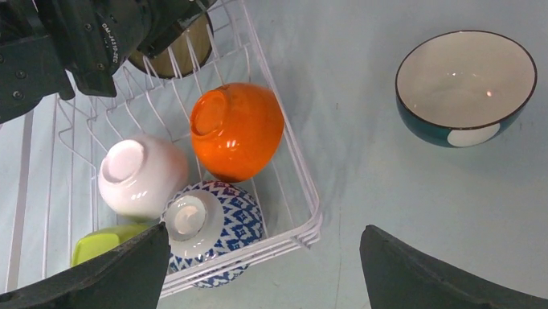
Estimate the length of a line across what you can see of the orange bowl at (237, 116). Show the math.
Physical span ≈ 10.4 cm
Edge pixels: (237, 83), (237, 182)
Span in the image = 182 - 83 = 99 px
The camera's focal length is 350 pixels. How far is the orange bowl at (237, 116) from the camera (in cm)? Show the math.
Depth = focal length · physical span / span in the image = 350 · 10.4 / 99 = 36.8 cm
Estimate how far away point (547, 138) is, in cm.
32.9
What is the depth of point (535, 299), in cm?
7.6
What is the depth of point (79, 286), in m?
0.082
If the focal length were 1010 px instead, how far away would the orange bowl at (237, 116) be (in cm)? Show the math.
Depth = focal length · physical span / span in the image = 1010 · 10.4 / 99 = 106.1 cm
